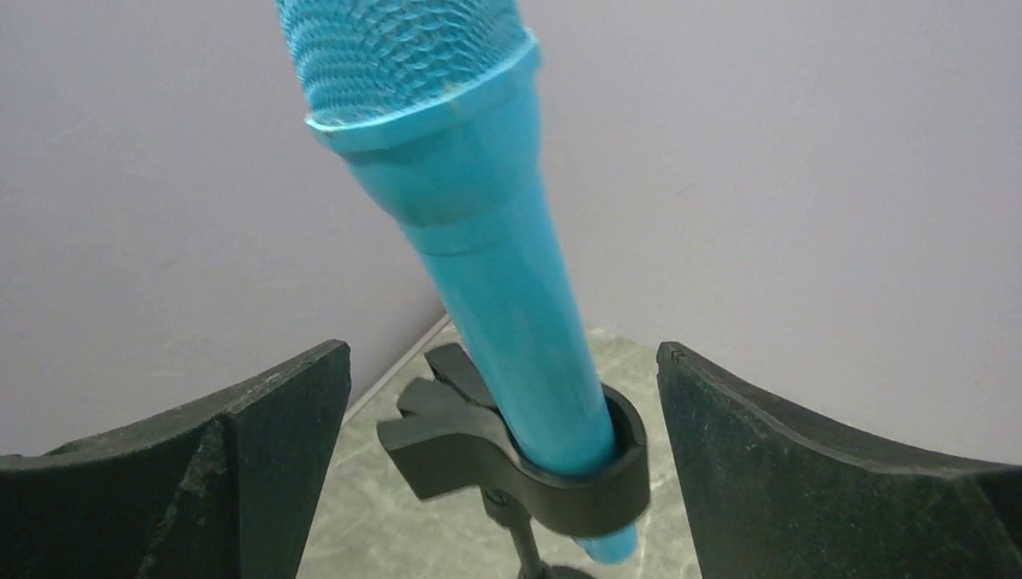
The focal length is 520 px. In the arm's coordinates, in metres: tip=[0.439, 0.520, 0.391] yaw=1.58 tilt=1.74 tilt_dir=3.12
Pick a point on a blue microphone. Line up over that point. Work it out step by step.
Blue microphone: pixel (416, 66)
Where the gripper would land: (514, 405)
Gap right in the picture ~ 0.000 m
Gap up in the picture ~ -0.009 m (measured parallel to the ground, though from here the point appears above the landing spot)
Picture right, in the arm's axes = (cos(yaw), sin(yaw)) = (cos(1.58), sin(1.58)) = (-0.009, 1.000)
Picture up, in the arm's axes = (-sin(yaw), cos(yaw)) = (-1.000, -0.009)
Move = gap right * picture right + gap up * picture up = 0.000 * (-0.009, 1.000) + (-0.009) * (-1.000, -0.009) = (0.009, 0.000) m
Target = tip + move = (0.439, 0.520) + (0.009, 0.000) = (0.448, 0.520) m
Length of the move = sqrt(0.009**2 + 0.000**2) = 0.009 m
Lined up before moving (within 0.02 m)? 0.009 < 0.02, so yes
